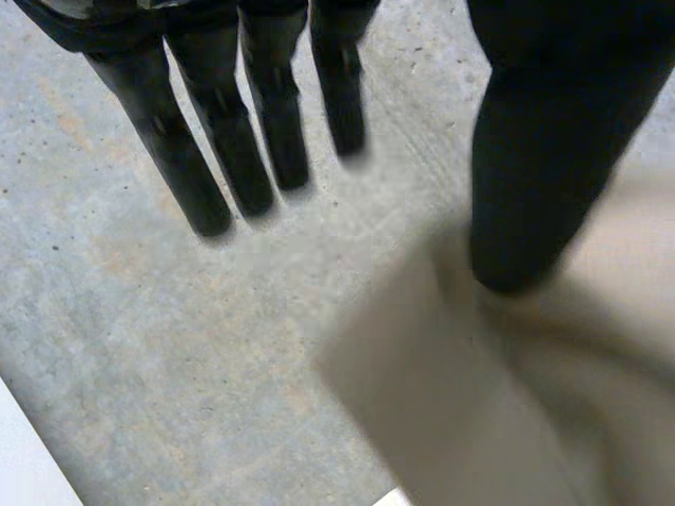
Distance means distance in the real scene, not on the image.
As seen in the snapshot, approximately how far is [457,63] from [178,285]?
459 mm

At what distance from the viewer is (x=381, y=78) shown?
541 millimetres

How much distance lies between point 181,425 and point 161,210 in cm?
25.9

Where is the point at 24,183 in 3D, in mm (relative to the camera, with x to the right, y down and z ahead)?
(-383, -89, 501)

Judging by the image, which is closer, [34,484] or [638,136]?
[34,484]

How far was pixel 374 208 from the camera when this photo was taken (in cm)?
52.2

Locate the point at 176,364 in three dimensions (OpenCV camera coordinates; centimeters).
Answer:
(-19.2, 12.8, 49.0)

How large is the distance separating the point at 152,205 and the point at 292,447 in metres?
0.339

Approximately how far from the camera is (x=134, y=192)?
1.665 ft

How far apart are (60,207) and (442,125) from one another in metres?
0.488

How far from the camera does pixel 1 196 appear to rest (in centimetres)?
49.8

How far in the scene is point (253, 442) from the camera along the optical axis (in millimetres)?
486

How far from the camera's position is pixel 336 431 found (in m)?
0.492

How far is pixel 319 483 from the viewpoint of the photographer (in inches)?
19.09

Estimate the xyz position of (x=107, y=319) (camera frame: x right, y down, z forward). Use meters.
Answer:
(-0.276, 0.076, 0.490)

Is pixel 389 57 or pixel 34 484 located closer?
pixel 34 484

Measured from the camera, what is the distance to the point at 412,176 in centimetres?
52.9

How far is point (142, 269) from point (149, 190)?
0.321ft

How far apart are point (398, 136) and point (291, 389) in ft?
1.126

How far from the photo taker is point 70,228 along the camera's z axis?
499 mm
